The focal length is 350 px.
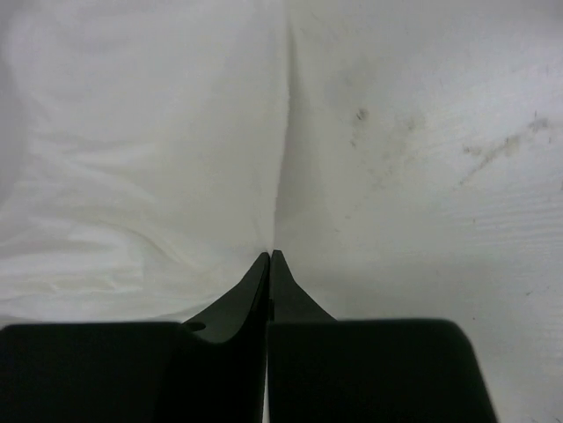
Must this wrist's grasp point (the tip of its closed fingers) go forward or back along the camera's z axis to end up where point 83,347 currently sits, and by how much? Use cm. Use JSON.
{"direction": "back", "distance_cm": 11.7}

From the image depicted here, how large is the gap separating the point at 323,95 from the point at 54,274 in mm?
316

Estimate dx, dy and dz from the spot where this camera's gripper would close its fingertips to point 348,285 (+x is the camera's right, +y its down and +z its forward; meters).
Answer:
(0.049, 0.028, 0.081)

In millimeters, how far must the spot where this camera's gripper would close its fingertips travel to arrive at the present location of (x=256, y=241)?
108

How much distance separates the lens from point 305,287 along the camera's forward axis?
24.4 centimetres

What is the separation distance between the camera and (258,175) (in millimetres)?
253

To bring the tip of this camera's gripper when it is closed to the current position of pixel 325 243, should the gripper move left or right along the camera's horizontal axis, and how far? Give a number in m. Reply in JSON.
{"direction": "right", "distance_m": 0.033}

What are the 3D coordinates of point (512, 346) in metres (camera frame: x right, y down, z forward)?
(0.128, 0.073, 0.190)

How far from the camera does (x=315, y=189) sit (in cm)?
23.7

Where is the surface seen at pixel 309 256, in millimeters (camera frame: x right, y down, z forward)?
(18, 29, 241)

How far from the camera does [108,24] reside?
0.317 metres

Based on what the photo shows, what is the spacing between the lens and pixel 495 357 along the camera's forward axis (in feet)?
0.637

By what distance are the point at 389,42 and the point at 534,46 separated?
2.97 inches

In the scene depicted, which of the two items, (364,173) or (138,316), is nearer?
(364,173)

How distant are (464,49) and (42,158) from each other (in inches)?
15.68

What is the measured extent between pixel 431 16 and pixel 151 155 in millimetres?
231

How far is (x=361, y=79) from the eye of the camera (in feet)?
0.718

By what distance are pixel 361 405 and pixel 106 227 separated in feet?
1.112

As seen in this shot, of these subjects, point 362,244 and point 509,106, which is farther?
point 362,244

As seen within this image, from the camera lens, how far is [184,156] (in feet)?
0.924

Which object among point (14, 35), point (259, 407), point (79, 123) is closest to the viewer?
point (259, 407)

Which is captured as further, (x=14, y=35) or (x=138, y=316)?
(x=14, y=35)

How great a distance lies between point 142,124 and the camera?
0.301 metres

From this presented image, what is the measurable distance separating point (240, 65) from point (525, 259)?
223 mm

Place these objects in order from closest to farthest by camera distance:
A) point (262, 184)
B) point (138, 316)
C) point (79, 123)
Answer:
point (262, 184), point (138, 316), point (79, 123)

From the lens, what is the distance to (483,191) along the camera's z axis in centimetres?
19.3

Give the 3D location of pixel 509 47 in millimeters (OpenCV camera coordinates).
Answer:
(122, -90, 184)
